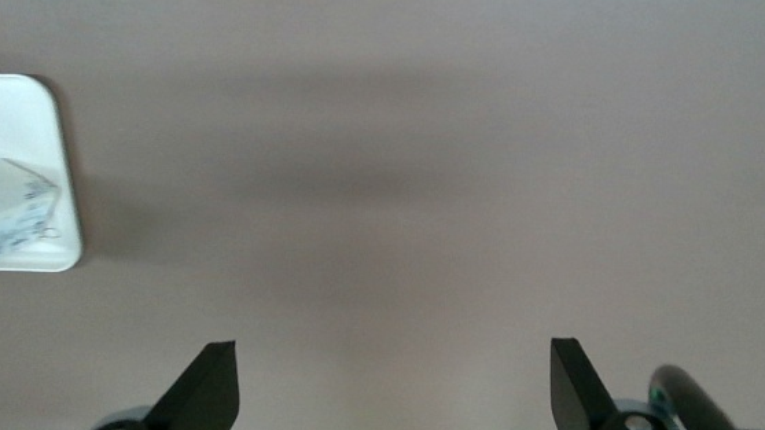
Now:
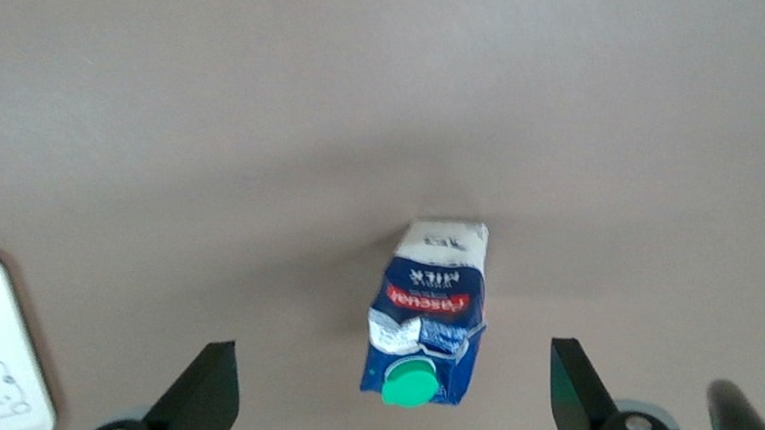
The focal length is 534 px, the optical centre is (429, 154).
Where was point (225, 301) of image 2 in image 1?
[258, 176]
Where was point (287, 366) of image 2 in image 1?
[303, 248]
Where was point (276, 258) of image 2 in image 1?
[314, 147]
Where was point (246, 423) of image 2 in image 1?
[254, 292]
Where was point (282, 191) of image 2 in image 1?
[333, 84]
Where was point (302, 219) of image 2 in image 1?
[347, 115]
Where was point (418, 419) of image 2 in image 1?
[412, 323]
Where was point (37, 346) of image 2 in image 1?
[74, 179]
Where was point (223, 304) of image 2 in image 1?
[254, 178]
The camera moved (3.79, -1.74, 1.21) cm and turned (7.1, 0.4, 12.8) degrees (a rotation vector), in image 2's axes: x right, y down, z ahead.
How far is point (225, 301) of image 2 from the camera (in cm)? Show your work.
Match in image 1: (258, 176)
Lens distortion: small
With the camera's turn undone = (258, 176) rotated by (-7.1, -0.4, -12.8) degrees = (268, 281)
Parallax in x = 268 - 225 = 43 px
Pixels from centre = 268 - 429 = -161 px
Depth = (focal length · move right - pixels from centre · move ahead) / parallax = (534 · 3.79 - (-161) · 1.21) / 43 = (2023.86 - (-194.81)) / 43 = 2218.67 / 43 = 51.6 cm
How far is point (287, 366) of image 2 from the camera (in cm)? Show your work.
Match in image 1: (303, 248)
Lens distortion: small
With the camera's turn undone = (303, 248) rotated by (-7.1, -0.4, -12.8) degrees = (327, 345)
Parallax in x = 327 - 287 = 40 px
Pixels from centre = 327 - 429 = -102 px
Depth = (focal length · move right - pixels from centre · move ahead) / parallax = (534 · 3.79 - (-102) · 1.21) / 40 = (2023.86 - (-123.42)) / 40 = 2147.28 / 40 = 53.7 cm
